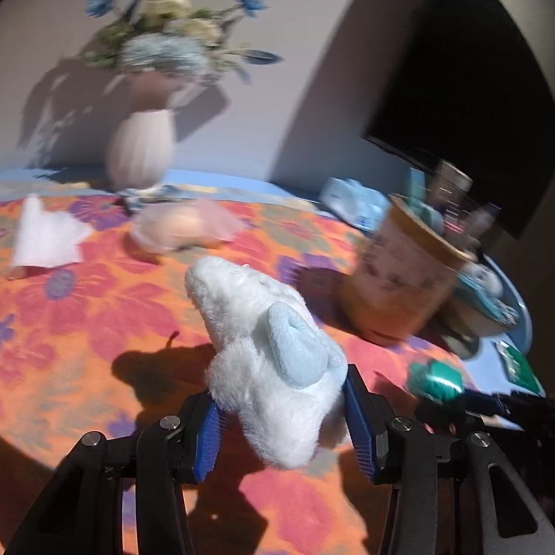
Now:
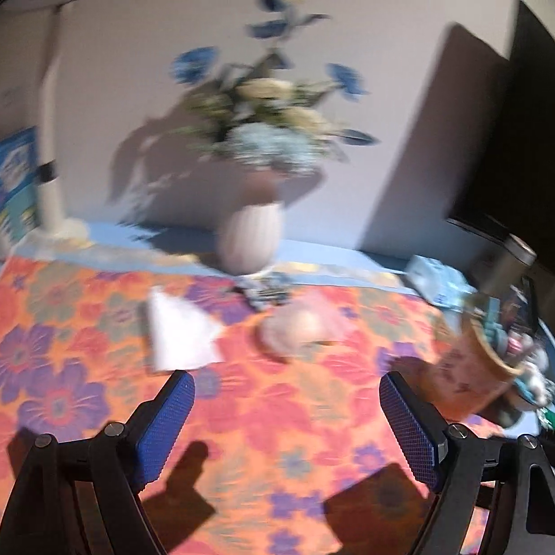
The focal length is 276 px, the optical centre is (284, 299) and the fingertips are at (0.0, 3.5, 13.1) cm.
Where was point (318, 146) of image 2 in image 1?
[209, 50]
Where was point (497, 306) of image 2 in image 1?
[422, 182]
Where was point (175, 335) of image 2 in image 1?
[37, 236]
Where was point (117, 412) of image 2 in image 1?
out of view
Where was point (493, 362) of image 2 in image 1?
[428, 236]
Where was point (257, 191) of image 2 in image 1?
[146, 100]
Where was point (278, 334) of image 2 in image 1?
[145, 226]
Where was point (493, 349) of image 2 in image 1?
[425, 224]
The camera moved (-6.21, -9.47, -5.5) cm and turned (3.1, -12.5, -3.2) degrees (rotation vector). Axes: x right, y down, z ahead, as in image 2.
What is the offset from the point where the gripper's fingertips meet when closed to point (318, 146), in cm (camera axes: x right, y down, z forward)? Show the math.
Match in image 1: (209, 50)
Lens distortion: too large to triangulate
Depth ≈ 28.7 cm
Right of the camera ≈ 4.0 cm
Down from the camera ≈ -18.0 cm
Offset = (right, down, depth) − fingertips = (4.0, -18.0, 28.7) − (0.0, 3.5, 13.1) = (4.0, -21.5, 15.6) cm
Between the fingers? no
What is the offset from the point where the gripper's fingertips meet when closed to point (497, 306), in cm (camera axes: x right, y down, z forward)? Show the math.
Match in image 1: (422, 182)
Lens distortion: too large to triangulate
Depth ≈ 23.8 cm
Right of the camera ≈ 23.6 cm
Down from the camera ≈ 0.7 cm
Offset = (right, down, depth) − fingertips = (23.6, 0.7, 23.8) − (0.0, 3.5, 13.1) = (23.6, -2.8, 10.7) cm
Between the fingers? no
